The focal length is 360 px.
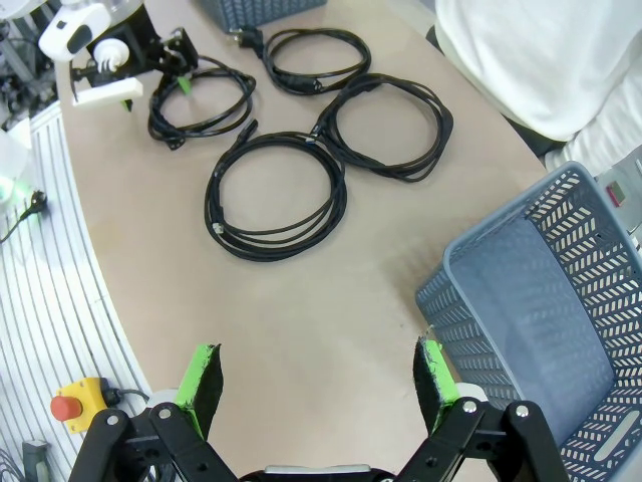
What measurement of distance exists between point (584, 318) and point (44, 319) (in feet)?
2.79

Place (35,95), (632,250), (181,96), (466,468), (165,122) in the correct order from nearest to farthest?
(632,250)
(466,468)
(165,122)
(181,96)
(35,95)

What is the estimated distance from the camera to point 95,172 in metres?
0.43

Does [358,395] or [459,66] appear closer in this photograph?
[358,395]

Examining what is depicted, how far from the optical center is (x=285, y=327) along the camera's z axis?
0.38m

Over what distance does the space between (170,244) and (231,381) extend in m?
0.17

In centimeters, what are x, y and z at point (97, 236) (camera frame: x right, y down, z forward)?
(-28.8, -1.6, 40.6)

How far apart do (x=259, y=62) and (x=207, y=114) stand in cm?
12.1

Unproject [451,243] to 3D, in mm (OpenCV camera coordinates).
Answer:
(105, -4, 278)

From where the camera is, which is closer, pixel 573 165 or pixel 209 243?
pixel 573 165

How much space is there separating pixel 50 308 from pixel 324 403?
51.0 cm

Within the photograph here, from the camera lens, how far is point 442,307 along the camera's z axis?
32.4cm

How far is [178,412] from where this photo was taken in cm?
9.0

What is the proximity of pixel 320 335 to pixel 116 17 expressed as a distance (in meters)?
0.41

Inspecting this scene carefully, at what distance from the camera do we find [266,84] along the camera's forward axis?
1.585 feet

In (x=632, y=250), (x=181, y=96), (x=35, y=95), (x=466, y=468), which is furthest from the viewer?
(x=35, y=95)

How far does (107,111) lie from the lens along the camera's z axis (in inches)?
18.34

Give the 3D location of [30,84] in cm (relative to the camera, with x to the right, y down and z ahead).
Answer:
(-160.5, -90.4, 138.0)

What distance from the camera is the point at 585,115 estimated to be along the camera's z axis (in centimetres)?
39.7

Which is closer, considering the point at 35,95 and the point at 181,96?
the point at 181,96

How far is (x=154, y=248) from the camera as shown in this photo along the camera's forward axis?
0.40m

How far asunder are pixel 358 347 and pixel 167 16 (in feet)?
2.15

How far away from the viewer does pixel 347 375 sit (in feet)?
1.21
